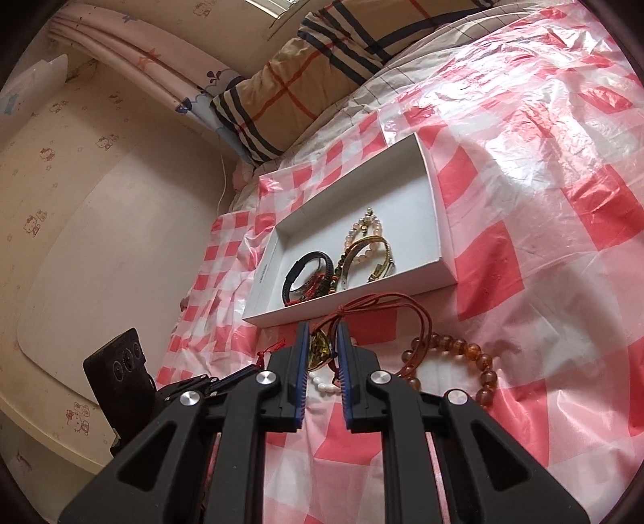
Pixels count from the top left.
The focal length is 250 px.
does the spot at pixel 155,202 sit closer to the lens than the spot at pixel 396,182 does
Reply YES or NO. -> NO
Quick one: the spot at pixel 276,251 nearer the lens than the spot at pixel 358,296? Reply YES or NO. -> NO
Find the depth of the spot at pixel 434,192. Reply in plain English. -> Judging by eye, the spot at pixel 434,192 is 187mm from the camera.
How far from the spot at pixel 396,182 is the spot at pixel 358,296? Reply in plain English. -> A straight line from the spot at pixel 358,296 to the spot at pixel 396,182 would be 159mm long.
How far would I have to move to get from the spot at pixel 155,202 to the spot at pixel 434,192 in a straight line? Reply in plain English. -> The spot at pixel 155,202 and the spot at pixel 434,192 sit about 1098mm from each other.
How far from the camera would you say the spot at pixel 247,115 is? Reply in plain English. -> In camera coordinates, the spot at pixel 247,115 has a depth of 800mm.
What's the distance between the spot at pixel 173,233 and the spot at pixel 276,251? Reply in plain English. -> Measured in 3D, the distance from the spot at pixel 173,233 to the spot at pixel 276,251 is 744mm.
